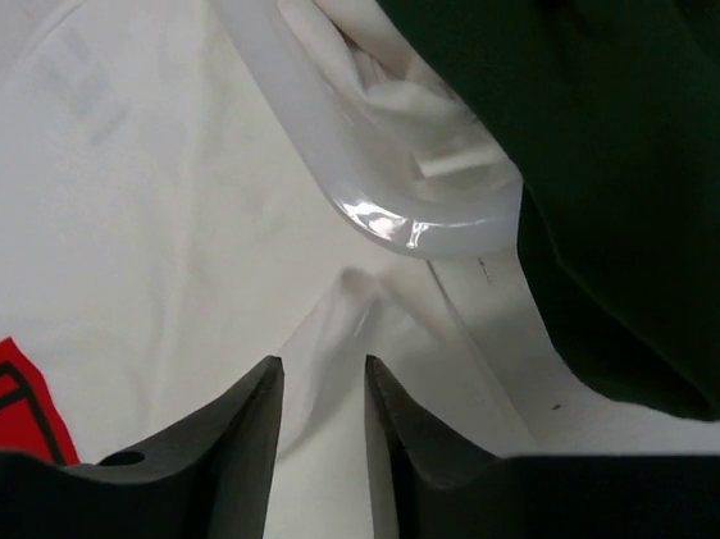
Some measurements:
> What direction, left or right, puts the gripper in line with the dark green t-shirt seen at column 625, row 192?
Right
> How much lateral travel brings the tool tip in line with the basket seen at column 420, row 231?
Right by 2.6cm
> Along the approach direction, how far is the basket seen at column 420, row 231 past the fingertips?
1.5cm
